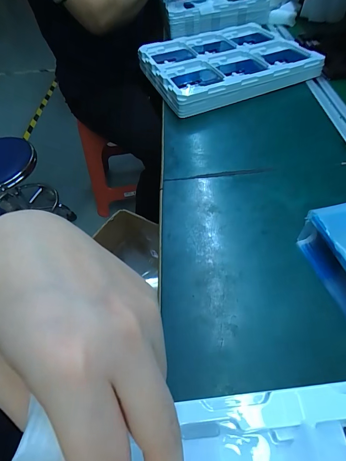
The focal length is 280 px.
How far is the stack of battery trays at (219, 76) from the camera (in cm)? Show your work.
Opposite edges: (156, 89), (322, 55)
Physical size ≈ 38.5 cm
Size in pixels = √((322 − 156)² + (89 − 55)²) = 169 px
Depth = focal length × physical size / size in pixels = 280 × 38.5 / 169 = 63.8 cm
